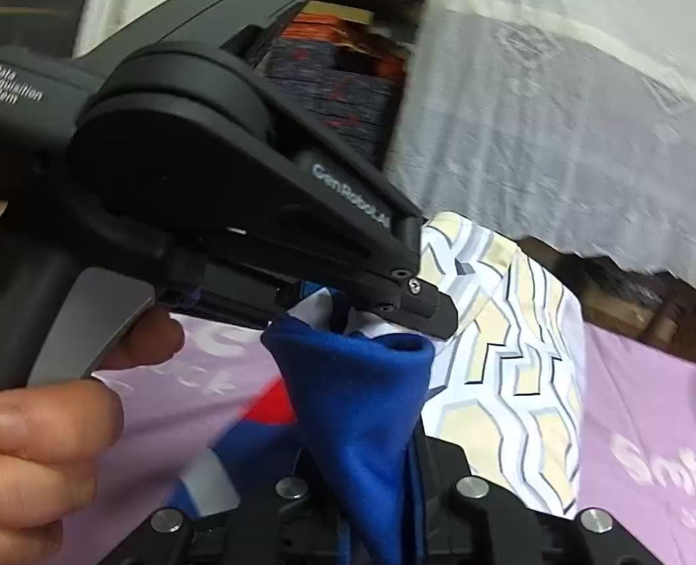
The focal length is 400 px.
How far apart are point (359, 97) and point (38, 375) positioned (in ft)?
4.560

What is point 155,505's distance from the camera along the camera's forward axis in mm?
179

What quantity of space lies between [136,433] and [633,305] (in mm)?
1275

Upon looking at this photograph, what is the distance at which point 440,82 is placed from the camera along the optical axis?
1004mm

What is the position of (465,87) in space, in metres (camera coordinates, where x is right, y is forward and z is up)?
(0.309, 0.978, 0.540)

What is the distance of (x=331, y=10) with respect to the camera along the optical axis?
1.265 metres

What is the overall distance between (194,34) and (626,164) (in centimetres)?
115.6

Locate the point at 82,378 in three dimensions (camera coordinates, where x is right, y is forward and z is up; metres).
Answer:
(-0.060, 0.075, -0.020)

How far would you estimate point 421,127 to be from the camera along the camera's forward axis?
1.064 metres

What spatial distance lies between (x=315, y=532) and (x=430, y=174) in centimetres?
111.3

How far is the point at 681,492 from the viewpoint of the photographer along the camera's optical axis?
0.808ft

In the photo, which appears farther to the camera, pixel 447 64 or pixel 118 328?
pixel 447 64

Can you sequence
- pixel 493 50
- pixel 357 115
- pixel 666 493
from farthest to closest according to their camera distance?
pixel 357 115
pixel 493 50
pixel 666 493

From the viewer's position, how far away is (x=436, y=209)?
1115 mm

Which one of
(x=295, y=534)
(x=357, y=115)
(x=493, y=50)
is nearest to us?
(x=295, y=534)

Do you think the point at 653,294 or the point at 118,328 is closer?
the point at 118,328

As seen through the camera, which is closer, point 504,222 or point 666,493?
point 666,493

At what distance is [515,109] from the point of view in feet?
3.110

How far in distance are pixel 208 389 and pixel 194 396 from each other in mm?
13

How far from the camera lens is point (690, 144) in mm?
777

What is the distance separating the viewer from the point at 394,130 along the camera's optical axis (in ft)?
3.780

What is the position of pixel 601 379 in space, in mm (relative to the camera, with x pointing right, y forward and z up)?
(318, 424, -119)

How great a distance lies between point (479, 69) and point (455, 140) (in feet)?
0.715
